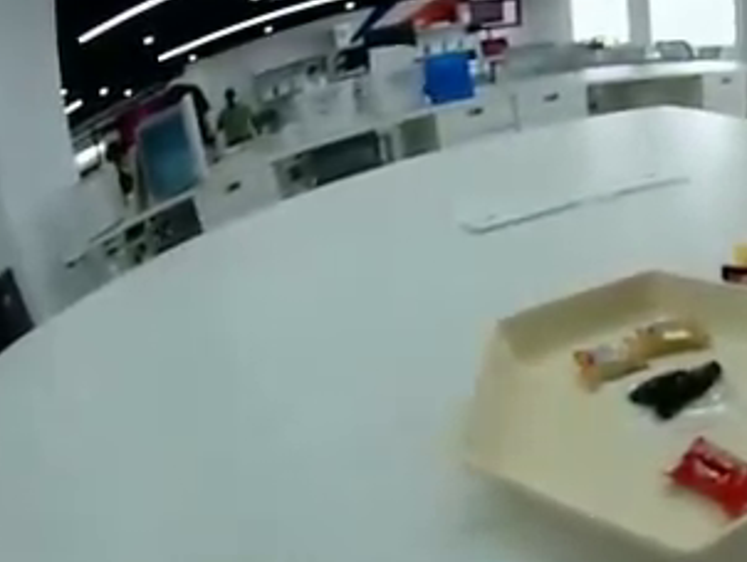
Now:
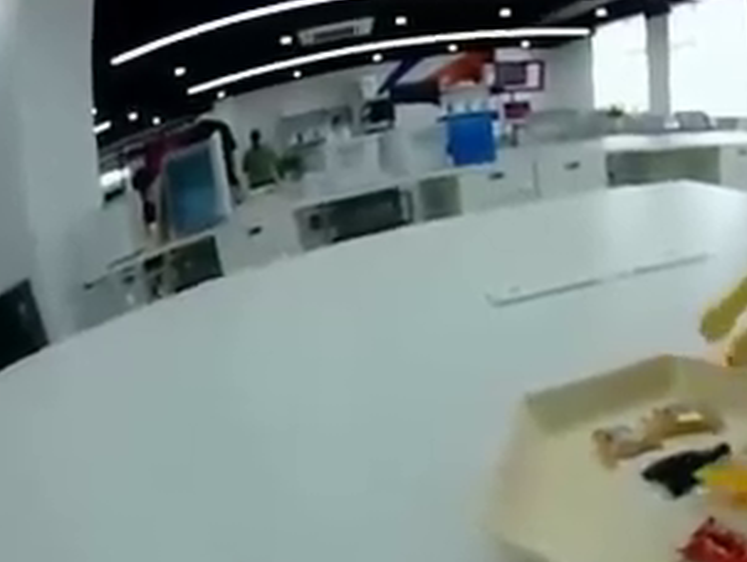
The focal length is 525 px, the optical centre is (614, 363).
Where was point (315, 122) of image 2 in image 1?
[290, 75]
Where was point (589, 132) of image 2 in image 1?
[569, 64]
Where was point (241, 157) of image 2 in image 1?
[215, 117]
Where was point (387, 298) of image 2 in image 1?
[363, 236]
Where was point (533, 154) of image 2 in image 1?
[511, 89]
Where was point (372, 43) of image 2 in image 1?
out of view
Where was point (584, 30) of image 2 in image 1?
out of view
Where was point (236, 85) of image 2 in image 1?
[207, 47]
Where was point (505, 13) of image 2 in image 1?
out of view
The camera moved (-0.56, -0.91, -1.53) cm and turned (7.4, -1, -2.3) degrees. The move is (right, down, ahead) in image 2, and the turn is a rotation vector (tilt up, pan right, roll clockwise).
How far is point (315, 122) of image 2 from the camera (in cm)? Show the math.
Match in image 1: (290, 75)
Lens distortion: too large to triangulate
Depth by eye ≈ 543.3 cm
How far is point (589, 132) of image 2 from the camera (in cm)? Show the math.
Match in image 1: (569, 64)
Lens distortion: too large to triangulate
Depth by eye ≈ 403.0 cm
